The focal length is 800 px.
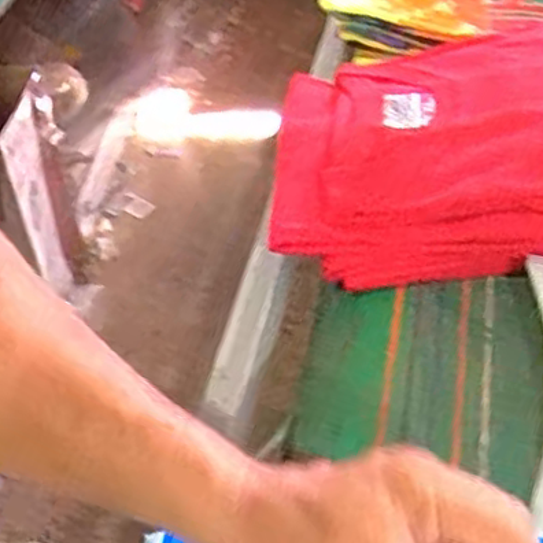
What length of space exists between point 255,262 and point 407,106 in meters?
0.173

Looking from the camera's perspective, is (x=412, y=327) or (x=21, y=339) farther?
(x=412, y=327)

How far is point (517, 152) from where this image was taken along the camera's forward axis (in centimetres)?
58.4

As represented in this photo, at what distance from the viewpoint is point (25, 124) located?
150.7 cm

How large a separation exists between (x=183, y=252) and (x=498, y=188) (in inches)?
54.13

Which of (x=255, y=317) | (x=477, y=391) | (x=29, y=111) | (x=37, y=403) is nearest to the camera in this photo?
(x=37, y=403)

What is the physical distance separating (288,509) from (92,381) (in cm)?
10.2

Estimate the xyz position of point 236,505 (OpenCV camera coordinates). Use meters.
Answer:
(-0.015, 0.097, 0.334)

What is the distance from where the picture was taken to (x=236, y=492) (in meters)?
0.339

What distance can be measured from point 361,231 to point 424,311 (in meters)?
0.074

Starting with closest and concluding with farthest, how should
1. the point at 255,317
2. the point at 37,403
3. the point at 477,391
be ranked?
the point at 37,403, the point at 477,391, the point at 255,317

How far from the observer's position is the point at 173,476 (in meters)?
0.339

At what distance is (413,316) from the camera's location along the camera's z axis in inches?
22.78

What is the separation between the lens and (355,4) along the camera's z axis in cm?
78.2

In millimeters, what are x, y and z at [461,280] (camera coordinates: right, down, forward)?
(138, 6, 594)

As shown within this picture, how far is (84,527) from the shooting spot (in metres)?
1.404

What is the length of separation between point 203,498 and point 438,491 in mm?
98

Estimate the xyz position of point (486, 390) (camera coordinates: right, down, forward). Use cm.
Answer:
(14.0, 7.8, 53.6)

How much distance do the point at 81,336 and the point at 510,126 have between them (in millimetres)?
371

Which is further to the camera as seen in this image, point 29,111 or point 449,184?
point 29,111

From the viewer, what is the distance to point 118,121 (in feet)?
7.317

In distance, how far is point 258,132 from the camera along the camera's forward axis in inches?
85.11
